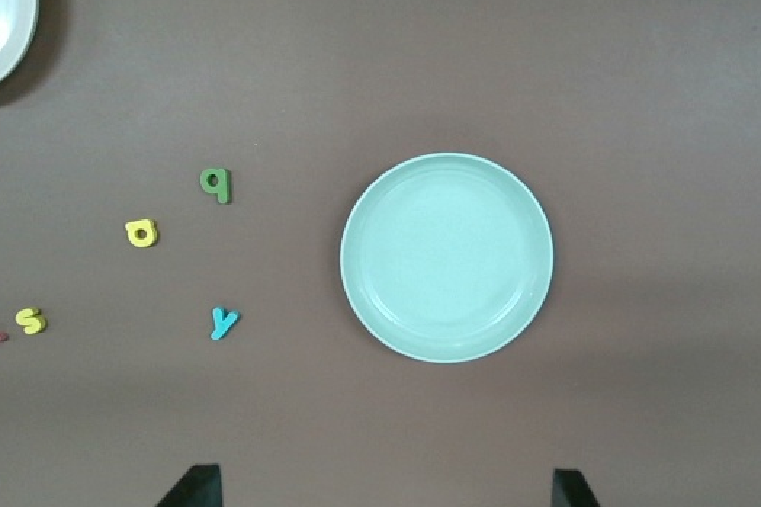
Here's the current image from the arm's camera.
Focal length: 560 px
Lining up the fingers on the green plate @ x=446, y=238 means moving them 1.2 inches to the right and 2.0 inches up.
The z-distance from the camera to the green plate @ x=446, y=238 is 21.3 inches.
